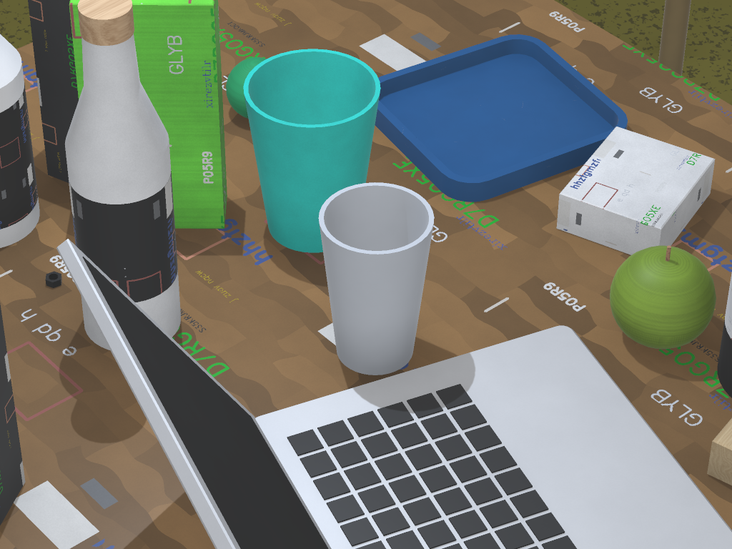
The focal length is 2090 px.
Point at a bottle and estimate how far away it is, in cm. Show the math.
Position in the image: (121, 171)
Edges: (68, 172), (170, 165)
Size in pixels = sqrt((170 - 68)^2 + (172 - 165)^2) = 102 px
Physical size ≈ 5.9 cm
Depth = focal length * physical size / size in pixels = 2090 * 5.9 / 102 = 120.9 cm
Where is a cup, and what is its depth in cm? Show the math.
Position in the image: (309, 150)
Edges: (287, 246), (318, 49)
Size in pixels = sqrt((318 - 287)^2 + (246 - 49)^2) = 199 px
Physical size ≈ 12.8 cm
Depth = focal length * physical size / size in pixels = 2090 * 12.8 / 199 = 134.4 cm
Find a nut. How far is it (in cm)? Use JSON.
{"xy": [51, 278], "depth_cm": 132.6}
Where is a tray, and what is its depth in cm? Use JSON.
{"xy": [495, 116], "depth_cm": 146.1}
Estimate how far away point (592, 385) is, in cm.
123.7
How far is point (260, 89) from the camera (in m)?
1.326
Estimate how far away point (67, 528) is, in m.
1.163
